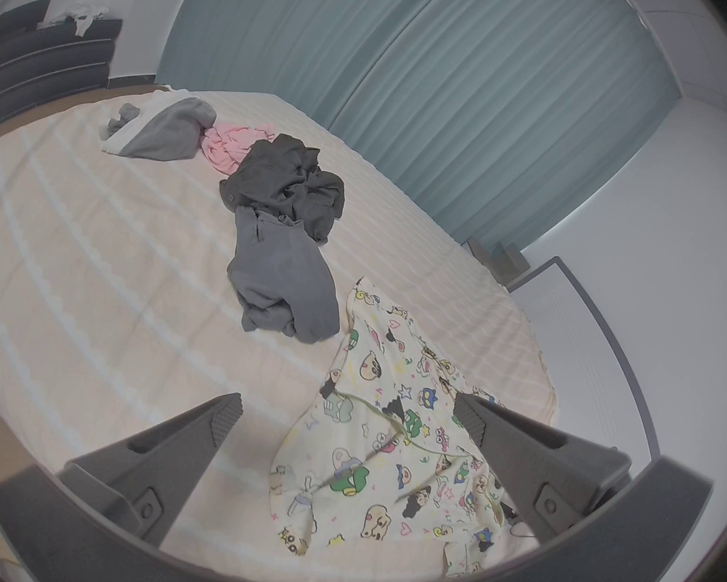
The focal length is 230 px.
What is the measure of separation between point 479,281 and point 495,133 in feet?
3.222

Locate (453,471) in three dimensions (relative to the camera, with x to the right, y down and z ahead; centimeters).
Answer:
(17.0, 32.9, 33.6)

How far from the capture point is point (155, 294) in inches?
8.15

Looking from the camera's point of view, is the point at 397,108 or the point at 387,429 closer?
the point at 387,429

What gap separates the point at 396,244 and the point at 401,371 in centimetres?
43.2

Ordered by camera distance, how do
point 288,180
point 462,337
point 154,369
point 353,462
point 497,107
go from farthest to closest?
point 497,107
point 462,337
point 288,180
point 353,462
point 154,369

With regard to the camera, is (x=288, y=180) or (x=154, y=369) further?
(x=288, y=180)

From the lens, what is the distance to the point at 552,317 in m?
1.082

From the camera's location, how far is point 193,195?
31.4 centimetres

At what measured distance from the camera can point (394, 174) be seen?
144.5cm

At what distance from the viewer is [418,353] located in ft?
1.494

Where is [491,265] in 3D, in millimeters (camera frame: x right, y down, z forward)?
(986, -194, 1617)

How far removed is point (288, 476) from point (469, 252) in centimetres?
174.1

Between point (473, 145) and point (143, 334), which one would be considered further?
point (473, 145)

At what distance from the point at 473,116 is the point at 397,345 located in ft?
4.899

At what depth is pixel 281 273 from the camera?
0.881ft

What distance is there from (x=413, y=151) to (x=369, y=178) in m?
0.626

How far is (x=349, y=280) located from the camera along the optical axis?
458 mm

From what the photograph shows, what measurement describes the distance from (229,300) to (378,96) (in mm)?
1502

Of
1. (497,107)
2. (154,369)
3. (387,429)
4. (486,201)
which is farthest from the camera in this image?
(486,201)

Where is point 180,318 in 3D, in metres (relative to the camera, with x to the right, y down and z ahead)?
(-0.214, 0.034, 0.217)

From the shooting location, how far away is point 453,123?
1.162m

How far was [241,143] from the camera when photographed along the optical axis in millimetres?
382
